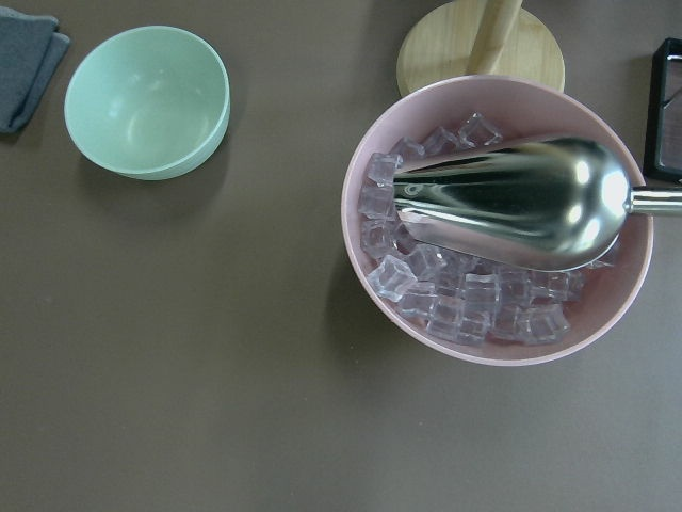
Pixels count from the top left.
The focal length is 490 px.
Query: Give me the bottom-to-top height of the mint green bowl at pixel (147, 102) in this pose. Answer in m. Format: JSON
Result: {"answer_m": 0.056}
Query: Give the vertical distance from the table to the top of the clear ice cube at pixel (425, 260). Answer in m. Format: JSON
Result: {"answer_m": 0.062}
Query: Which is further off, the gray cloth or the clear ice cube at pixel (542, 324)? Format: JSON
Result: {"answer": "gray cloth"}
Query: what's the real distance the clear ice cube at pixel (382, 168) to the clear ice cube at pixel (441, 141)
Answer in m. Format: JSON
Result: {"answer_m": 0.059}
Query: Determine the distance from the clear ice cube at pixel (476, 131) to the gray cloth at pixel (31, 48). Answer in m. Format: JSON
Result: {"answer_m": 0.422}
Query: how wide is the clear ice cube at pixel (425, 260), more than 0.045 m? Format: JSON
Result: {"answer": false}
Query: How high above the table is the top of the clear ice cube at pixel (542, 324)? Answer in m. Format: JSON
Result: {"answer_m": 0.073}
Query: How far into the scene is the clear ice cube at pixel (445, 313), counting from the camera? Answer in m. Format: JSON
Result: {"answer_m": 0.350}
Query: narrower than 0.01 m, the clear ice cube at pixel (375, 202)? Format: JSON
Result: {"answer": false}
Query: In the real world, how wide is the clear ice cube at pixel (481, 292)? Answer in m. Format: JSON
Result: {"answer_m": 0.024}
